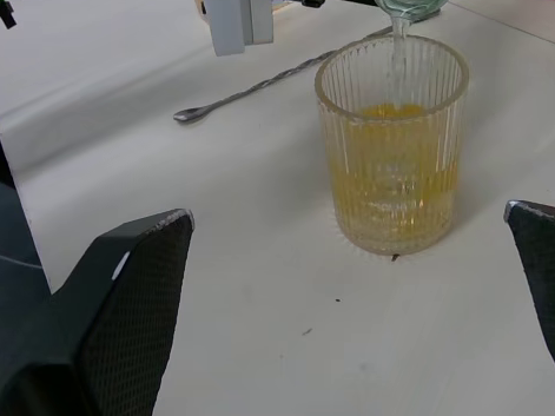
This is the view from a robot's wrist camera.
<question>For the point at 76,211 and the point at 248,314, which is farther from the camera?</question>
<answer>The point at 76,211, I'd say.</answer>
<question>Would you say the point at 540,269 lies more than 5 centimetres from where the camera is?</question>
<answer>yes</answer>
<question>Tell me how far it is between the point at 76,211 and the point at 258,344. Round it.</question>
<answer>They're about 16 centimetres apart.</answer>
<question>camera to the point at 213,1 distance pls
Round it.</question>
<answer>Roughly 19 centimetres from the viewpoint.</answer>
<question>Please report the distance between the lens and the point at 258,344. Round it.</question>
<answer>Maybe 22 centimetres.</answer>
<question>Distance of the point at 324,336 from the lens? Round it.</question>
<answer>About 22 centimetres.</answer>
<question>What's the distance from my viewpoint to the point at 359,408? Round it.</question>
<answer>About 20 centimetres.</answer>
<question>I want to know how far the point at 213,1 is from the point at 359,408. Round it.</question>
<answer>Looks like 18 centimetres.</answer>
